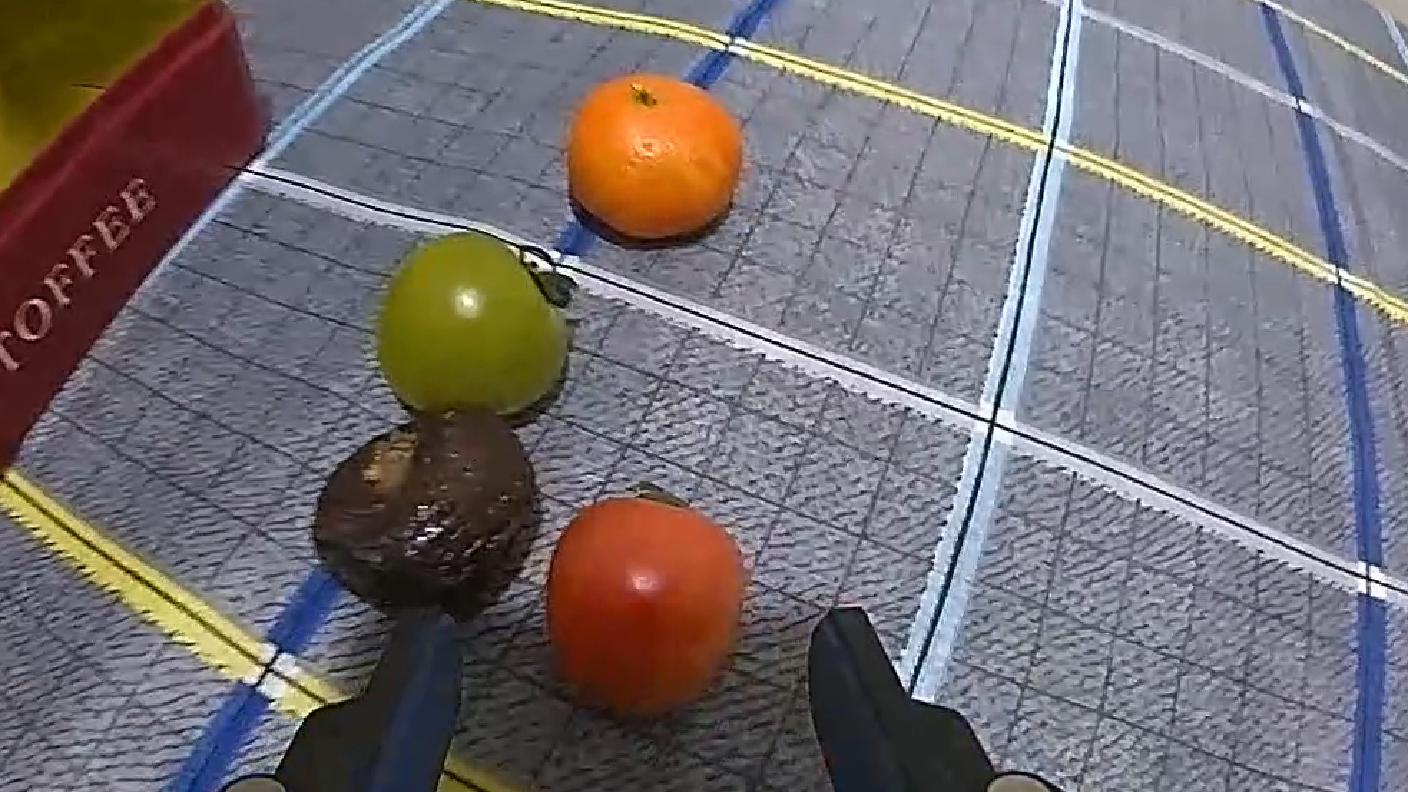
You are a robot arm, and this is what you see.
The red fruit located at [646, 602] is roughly 3 centimetres across.
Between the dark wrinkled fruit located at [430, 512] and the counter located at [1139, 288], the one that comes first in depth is the dark wrinkled fruit.
